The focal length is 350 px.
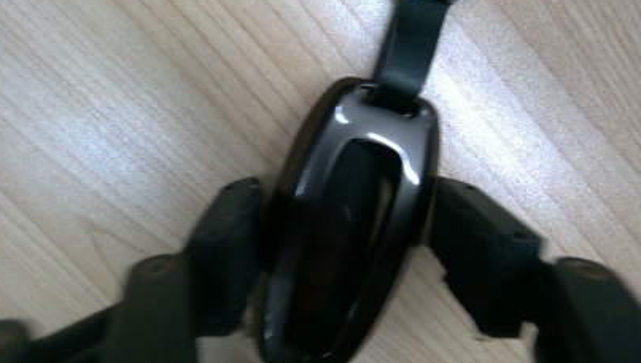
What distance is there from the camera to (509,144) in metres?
0.102

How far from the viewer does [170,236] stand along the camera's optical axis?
0.109 metres

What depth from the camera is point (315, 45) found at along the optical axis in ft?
0.317

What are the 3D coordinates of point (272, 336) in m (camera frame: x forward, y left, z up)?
(0.086, 0.012, -0.039)

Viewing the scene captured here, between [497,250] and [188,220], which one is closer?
[497,250]

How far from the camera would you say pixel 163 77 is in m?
0.099

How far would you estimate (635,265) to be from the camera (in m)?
0.110

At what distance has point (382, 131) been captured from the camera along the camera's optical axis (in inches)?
3.12

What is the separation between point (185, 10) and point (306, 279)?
8.0 cm

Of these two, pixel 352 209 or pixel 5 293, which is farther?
pixel 5 293

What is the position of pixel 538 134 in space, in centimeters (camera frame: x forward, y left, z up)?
(10.1, -6.4, 1.4)

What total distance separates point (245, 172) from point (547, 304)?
80mm

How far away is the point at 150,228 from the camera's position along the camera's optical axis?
10.8 cm

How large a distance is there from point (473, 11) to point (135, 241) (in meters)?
0.121

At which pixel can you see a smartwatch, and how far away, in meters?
[349,231], 0.084 meters

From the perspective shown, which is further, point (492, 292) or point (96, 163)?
point (96, 163)

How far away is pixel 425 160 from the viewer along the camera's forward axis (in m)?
0.081

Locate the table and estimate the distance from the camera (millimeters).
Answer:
(99, 94), 100 millimeters

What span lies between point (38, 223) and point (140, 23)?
0.071m
